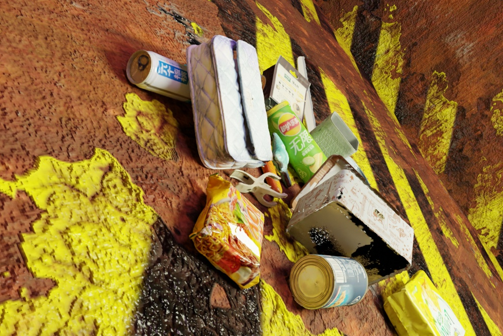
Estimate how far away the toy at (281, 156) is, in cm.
85.0
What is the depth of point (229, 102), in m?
0.651
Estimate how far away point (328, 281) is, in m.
0.629
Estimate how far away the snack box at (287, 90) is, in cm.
103.0
